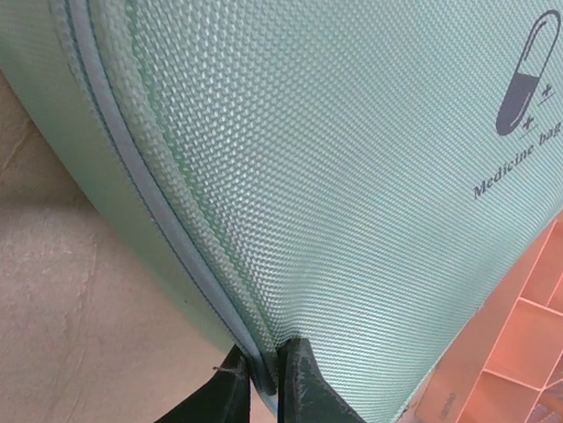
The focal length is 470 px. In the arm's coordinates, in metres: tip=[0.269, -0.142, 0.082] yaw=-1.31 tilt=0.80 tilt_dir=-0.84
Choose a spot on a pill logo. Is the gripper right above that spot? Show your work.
Pill logo: pixel (544, 32)
Spot straight below the gripper: (156, 261)
Gap right in the picture ~ 0.090 m
Gap up in the picture ~ 0.089 m
Picture right, in the arm's axes = (cos(yaw), sin(yaw)) = (cos(-1.31), sin(-1.31)) = (0.258, -0.966)
Picture up, in the arm's axes = (-sin(yaw), cos(yaw)) = (0.966, 0.258)
Move = gap right * picture right + gap up * picture up = 0.090 * (0.258, -0.966) + 0.089 * (0.966, 0.258) = (0.109, -0.064) m
Target = tip + move = (0.269, -0.142) + (0.109, -0.064) = (0.378, -0.206) m
Distance to move = sqrt(0.109**2 + (-0.064)**2) = 0.126 m
Lined up (within 0.02 m)? 0.126 >= 0.02, so no
